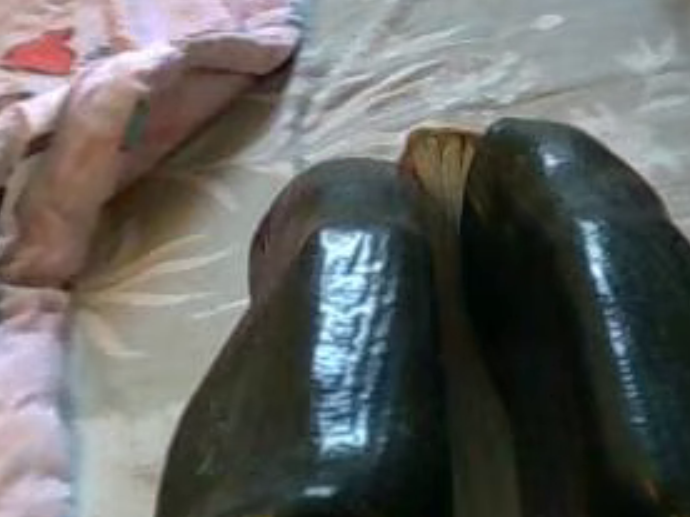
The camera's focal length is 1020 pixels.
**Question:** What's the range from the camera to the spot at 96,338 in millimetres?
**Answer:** 596 mm

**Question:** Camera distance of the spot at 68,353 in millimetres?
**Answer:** 589 mm

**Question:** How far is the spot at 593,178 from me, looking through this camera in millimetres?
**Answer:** 76 mm

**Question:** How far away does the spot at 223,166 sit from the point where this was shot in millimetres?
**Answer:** 690 mm

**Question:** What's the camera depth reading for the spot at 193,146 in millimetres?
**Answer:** 708 mm

